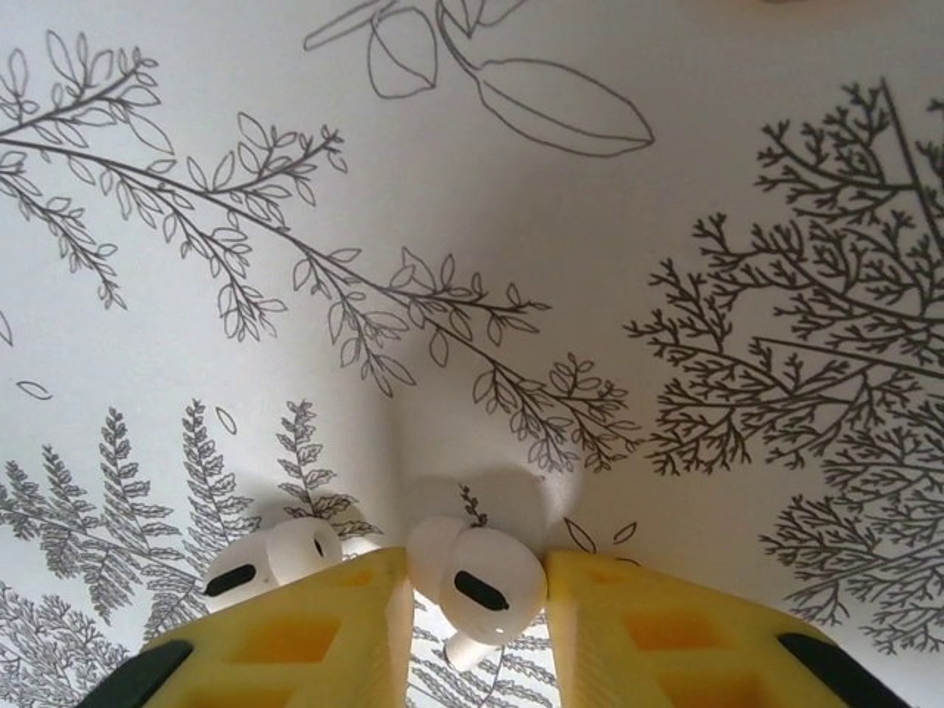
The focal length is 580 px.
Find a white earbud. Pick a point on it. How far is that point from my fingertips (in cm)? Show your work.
Where the fingertips would meet: at (483, 572), depth ≈ 9.3 cm
White earbud: at (487, 581), depth ≈ 8.5 cm
Forward = object depth - fingertip depth = 8.5 - 9.3 = -0.8 cm
Right of the fingertips ≈ 0.0 cm
Down from the fingertips ≈ -0.2 cm
Straight-line distance = √(forward² + right² + down²) = √((-0.8)² + 0.0² + (-0.2)²) = 0.8 cm
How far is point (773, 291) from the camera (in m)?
0.067
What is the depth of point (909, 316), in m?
0.064
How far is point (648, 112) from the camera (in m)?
0.062
